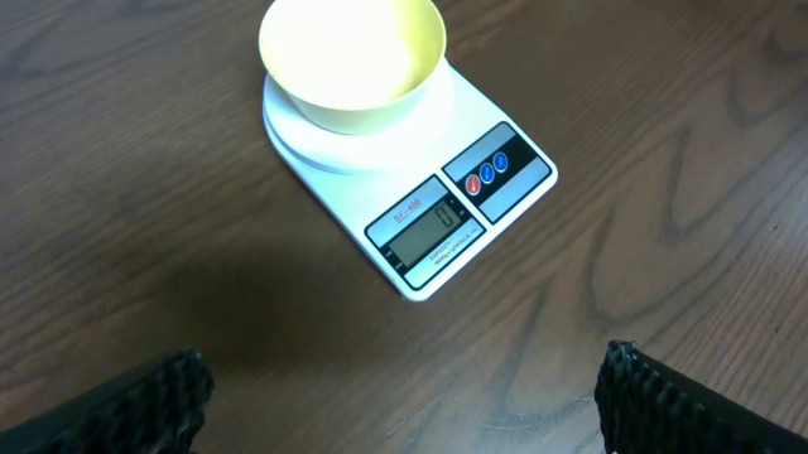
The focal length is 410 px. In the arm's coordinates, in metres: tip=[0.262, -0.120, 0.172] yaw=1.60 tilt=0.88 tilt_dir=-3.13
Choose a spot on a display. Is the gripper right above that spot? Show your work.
Display: at (438, 221)
Where the gripper would land: (398, 397)
Offset right in the picture ≈ 0.026 m
Offset up in the picture ≈ 0.112 m
Picture right, in the arm's axes = (cos(yaw), sin(yaw)) = (cos(1.60), sin(1.60)) = (-0.029, 1.000)
Picture up, in the arm's axes = (-sin(yaw), cos(yaw)) = (-1.000, -0.029)
Move = offset right × picture right + offset up × picture up = 0.026 × (-0.029, 1.000) + 0.112 × (-1.000, -0.029) = (-0.113, 0.023) m
New position = tip + move = (0.262, -0.120) + (-0.113, 0.023) = (0.149, -0.097) m
Length of the move = √((-0.113)² + 0.023²) = 0.115 m
Lined up (within 0.02 m)? 0.115 ≥ 0.02, so no
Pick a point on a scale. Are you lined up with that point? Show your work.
Scale: at (424, 184)
Where the gripper would land: (398, 397)
Offset right in the picture ≈ 0.016 m
Offset up in the picture ≈ 0.139 m
Picture right, in the arm's axes = (cos(yaw), sin(yaw)) = (cos(1.60), sin(1.60)) = (-0.029, 1.000)
Picture up, in the arm's axes = (-sin(yaw), cos(yaw)) = (-1.000, -0.029)
Move = offset right × picture right + offset up × picture up = 0.016 × (-0.029, 1.000) + 0.139 × (-1.000, -0.029) = (-0.139, 0.012) m
New position = tip + move = (0.262, -0.120) + (-0.139, 0.012) = (0.123, -0.108) m
Length of the move = √((-0.139)² + 0.012²) = 0.140 m
Lined up (within 0.02 m)? 0.140 ≥ 0.02, so no
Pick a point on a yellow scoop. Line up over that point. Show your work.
Yellow scoop: at (351, 51)
Where the gripper would land: (398, 397)
Offset right in the picture ≈ -0.038 m
Offset up in the picture ≈ 0.230 m
Picture right, in the arm's axes = (cos(yaw), sin(yaw)) = (cos(1.60), sin(1.60)) = (-0.029, 1.000)
Picture up, in the arm's axes = (-sin(yaw), cos(yaw)) = (-1.000, -0.029)
Move = offset right × picture right + offset up × picture up = -0.038 × (-0.029, 1.000) + 0.230 × (-1.000, -0.029) = (-0.229, -0.045) m
New position = tip + move = (0.262, -0.120) + (-0.229, -0.045) = (0.033, -0.165) m
Length of the move = √((-0.229)² + (-0.045)²) = 0.233 m
Lined up before the move (within 0.02 m)? 0.233 ≥ 0.02, so no
